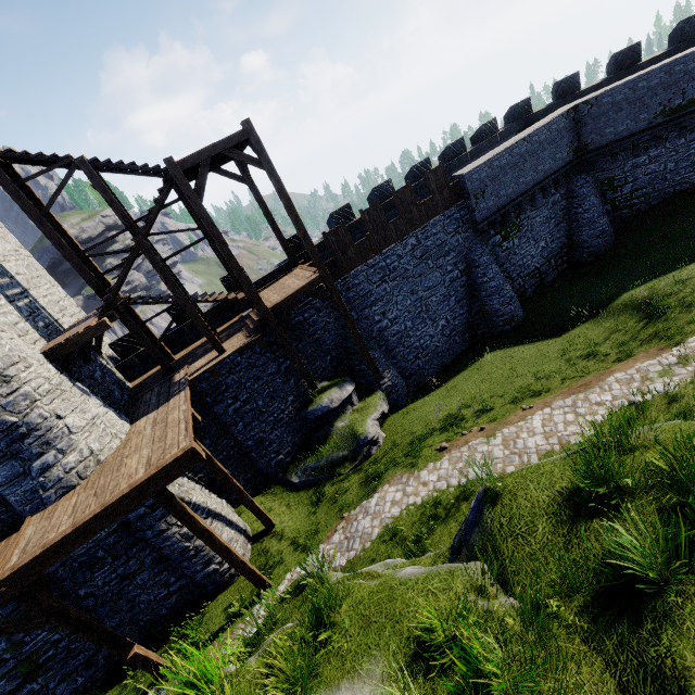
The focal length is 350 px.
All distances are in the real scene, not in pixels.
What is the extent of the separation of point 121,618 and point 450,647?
12.4 meters

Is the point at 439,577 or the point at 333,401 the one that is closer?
the point at 439,577

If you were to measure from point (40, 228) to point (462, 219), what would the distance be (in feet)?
59.3

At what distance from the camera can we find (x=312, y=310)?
53.2ft

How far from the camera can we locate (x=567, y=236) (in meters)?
22.1

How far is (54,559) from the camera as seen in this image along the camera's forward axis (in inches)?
327

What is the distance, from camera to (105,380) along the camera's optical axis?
13.9 metres

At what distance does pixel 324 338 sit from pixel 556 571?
13.5 m

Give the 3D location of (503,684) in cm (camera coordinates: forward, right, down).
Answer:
(342, 153, 332)

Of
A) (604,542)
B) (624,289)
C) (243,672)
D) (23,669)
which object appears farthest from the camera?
(624,289)

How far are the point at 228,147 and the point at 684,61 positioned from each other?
22.1m

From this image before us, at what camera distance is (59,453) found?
10016mm

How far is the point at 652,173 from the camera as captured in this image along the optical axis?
20.0m

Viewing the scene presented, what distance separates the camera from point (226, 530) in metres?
12.2

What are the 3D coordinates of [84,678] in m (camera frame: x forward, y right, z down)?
(11.34, -8.59, 10.79)

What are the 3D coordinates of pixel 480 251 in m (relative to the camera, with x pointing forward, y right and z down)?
(18.83, 7.21, -5.21)

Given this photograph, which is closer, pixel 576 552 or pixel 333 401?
pixel 576 552

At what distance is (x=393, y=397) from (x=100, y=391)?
41.2 feet

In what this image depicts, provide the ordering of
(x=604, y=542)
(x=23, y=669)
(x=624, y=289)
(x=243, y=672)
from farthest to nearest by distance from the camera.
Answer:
(x=624, y=289) > (x=23, y=669) > (x=243, y=672) > (x=604, y=542)

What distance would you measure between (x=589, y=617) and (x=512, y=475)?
2228 mm

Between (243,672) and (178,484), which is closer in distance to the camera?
(243,672)

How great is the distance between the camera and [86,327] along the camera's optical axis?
427 inches

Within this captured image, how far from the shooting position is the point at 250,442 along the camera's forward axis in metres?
14.7
